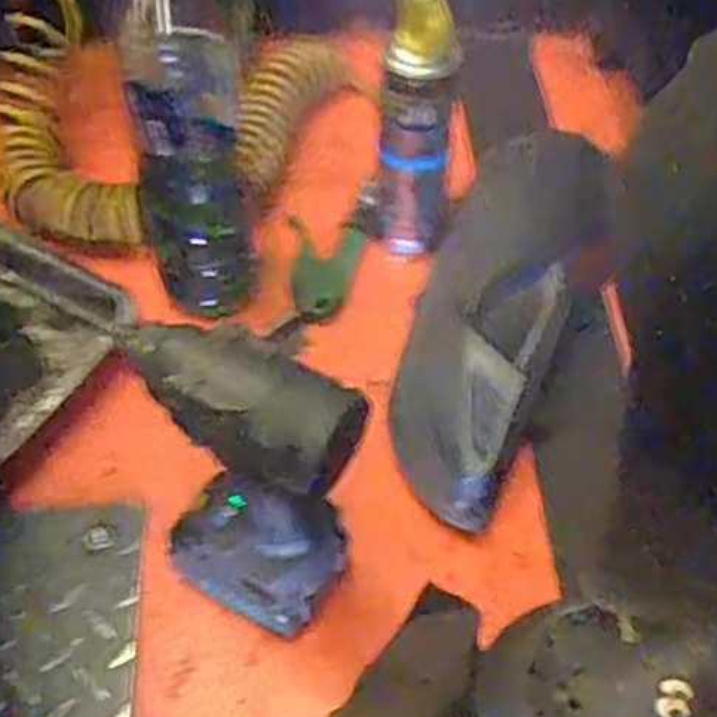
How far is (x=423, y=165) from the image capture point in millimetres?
782

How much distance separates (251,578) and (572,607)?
0.211 meters

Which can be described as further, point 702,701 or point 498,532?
point 498,532

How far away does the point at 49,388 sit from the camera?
0.697 metres

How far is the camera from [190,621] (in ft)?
2.024

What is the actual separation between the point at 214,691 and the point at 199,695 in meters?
0.010

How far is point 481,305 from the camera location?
709mm

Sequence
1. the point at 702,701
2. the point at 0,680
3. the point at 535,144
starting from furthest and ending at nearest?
the point at 535,144 → the point at 0,680 → the point at 702,701

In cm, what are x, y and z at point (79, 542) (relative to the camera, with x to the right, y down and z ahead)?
(-20.3, 13.4, 64.3)

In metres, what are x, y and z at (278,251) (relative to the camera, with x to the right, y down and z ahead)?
(-0.075, -0.099, 0.835)

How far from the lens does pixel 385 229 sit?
32.47 inches

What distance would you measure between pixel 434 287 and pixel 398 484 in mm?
188

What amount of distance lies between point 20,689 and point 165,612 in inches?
4.11

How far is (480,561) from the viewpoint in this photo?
63.1cm

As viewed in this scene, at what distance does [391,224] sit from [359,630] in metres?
0.379

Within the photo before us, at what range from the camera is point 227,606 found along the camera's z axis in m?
0.609

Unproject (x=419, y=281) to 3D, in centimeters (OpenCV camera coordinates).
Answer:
(5.7, -7.2, 83.0)

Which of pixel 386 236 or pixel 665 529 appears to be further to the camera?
pixel 386 236

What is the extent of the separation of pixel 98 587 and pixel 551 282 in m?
0.409

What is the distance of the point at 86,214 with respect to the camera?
0.807 metres

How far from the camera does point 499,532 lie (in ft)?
2.100

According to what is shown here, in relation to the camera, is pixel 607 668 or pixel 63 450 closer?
pixel 607 668

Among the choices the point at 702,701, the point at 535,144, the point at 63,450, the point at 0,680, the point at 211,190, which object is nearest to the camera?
the point at 702,701
